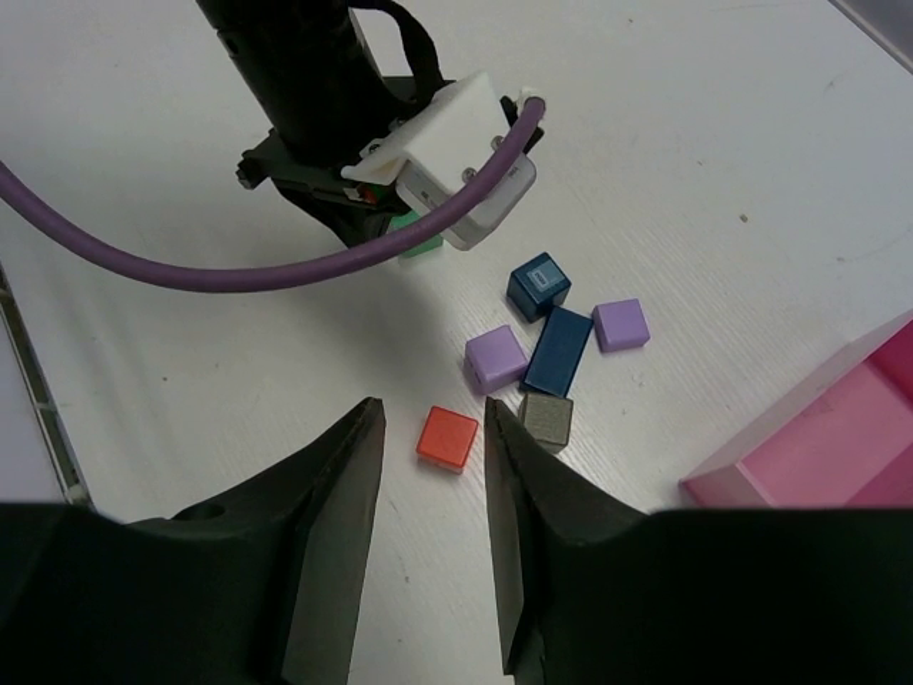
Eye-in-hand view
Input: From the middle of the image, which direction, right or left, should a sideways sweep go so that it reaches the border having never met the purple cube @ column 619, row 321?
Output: left
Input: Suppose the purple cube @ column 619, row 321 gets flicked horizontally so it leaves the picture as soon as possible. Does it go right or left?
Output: right
